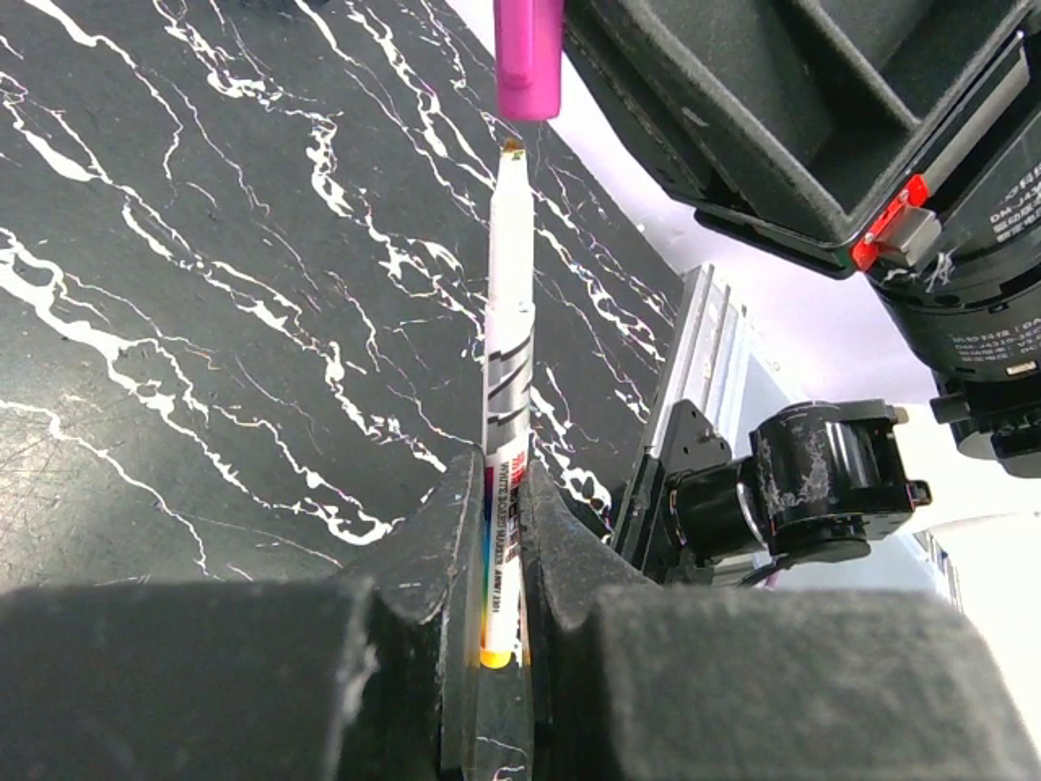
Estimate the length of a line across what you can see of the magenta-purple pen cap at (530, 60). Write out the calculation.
Real size ≈ 1.1 cm
Edges: (496, 60), (561, 60)
Apparent size = 561 - 496 = 65 px
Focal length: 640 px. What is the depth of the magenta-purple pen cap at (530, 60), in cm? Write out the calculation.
Distance from the camera = focal length * real size / apparent size = 640 * 1.1 / 65 = 10.8 cm
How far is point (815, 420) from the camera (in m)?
0.361
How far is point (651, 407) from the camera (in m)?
0.485
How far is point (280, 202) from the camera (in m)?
0.322
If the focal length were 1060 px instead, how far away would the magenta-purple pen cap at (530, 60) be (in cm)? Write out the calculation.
Distance from the camera = focal length * real size / apparent size = 1060 * 1.1 / 65 = 17.9 cm
